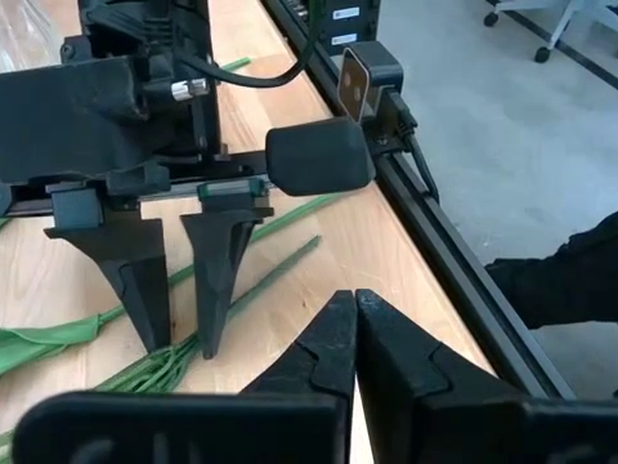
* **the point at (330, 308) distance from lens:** 9 centimetres
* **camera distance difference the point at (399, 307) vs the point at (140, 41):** 6 centimetres
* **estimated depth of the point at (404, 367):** 6 centimetres
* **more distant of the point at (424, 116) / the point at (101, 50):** The point at (424, 116)
